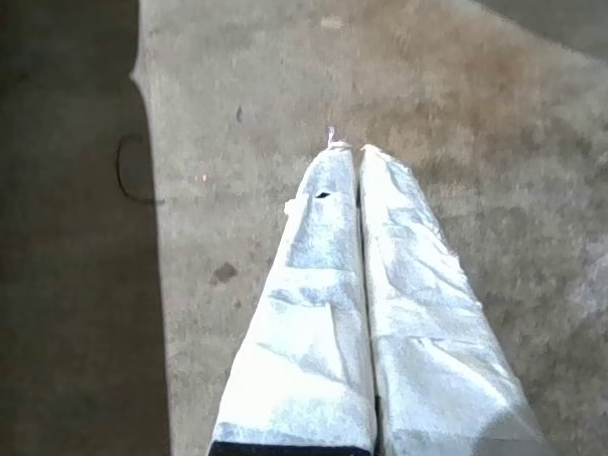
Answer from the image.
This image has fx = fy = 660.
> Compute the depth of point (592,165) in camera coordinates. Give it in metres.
Roughly 0.750 m.
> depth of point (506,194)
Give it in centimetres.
73.6 cm.
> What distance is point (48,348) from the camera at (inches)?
It's 26.1 in away.
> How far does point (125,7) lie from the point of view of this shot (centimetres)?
Looks like 80.6 cm.
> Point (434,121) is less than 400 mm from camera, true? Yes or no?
No
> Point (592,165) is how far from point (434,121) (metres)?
Around 0.187 m, point to point.
